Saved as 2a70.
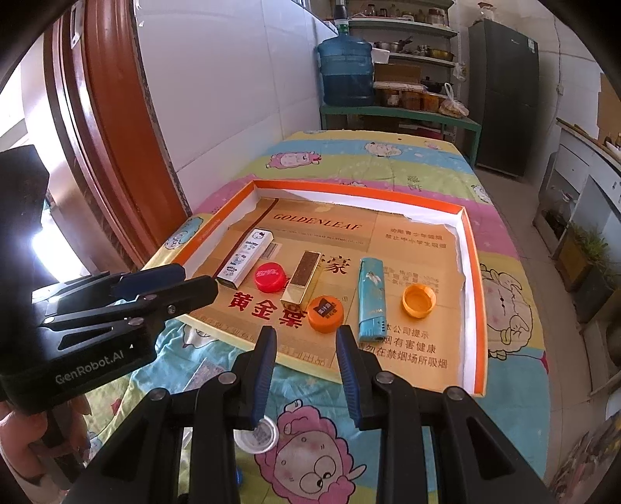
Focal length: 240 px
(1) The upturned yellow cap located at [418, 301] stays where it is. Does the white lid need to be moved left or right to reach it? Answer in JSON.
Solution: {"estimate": "right"}
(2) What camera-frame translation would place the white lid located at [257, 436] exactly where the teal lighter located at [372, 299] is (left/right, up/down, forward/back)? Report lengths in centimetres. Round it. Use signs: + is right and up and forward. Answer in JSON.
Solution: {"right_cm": 9, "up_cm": 9, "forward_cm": 5}
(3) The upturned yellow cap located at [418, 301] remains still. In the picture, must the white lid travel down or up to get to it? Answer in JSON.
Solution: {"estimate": "up"}
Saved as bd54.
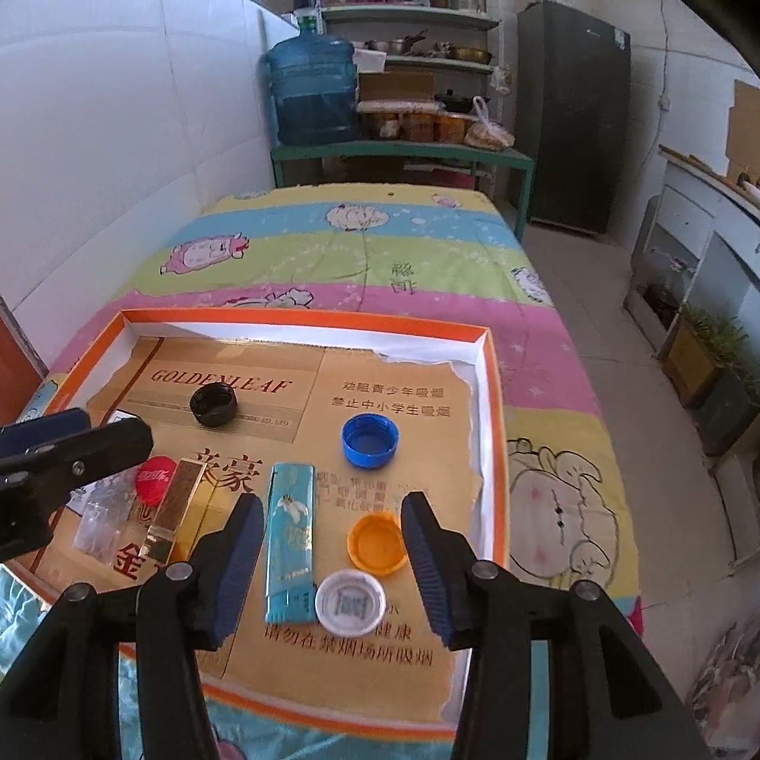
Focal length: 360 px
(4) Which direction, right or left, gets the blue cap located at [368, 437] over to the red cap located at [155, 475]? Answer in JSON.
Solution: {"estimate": "left"}
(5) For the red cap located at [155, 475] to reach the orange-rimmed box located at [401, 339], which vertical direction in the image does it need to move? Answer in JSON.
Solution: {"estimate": "up"}
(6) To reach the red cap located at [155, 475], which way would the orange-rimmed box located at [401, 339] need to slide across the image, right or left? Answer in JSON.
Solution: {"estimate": "left"}
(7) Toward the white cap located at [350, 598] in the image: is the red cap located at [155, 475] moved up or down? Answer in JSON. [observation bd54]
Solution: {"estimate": "down"}
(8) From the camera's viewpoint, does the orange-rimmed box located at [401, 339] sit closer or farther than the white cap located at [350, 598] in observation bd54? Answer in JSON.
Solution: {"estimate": "farther"}
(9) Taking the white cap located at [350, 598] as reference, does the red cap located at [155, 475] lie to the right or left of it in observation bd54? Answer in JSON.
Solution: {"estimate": "left"}
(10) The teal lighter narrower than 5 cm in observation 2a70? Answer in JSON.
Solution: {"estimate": true}
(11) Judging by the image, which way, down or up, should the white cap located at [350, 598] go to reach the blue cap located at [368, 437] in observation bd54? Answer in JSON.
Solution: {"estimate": "up"}
